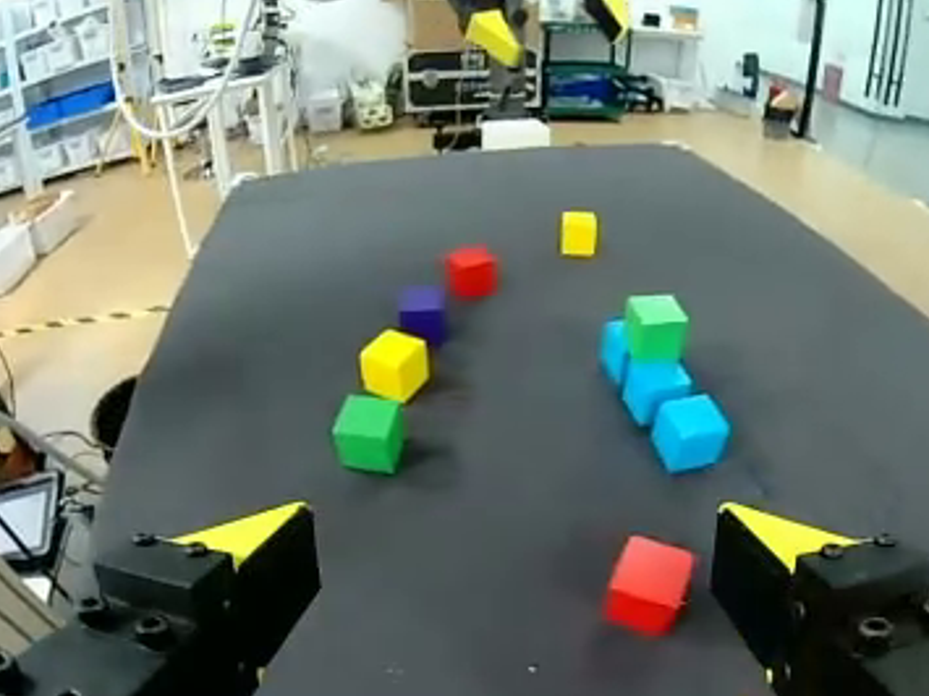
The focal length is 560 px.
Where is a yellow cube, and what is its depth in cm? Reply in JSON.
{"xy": [399, 357], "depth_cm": 32.5}
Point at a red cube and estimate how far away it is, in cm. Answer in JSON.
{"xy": [655, 571], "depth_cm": 21.0}
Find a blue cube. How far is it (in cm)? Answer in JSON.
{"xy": [689, 435], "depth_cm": 28.0}
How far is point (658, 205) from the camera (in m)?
0.623
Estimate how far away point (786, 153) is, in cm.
360.9
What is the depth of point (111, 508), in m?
0.238
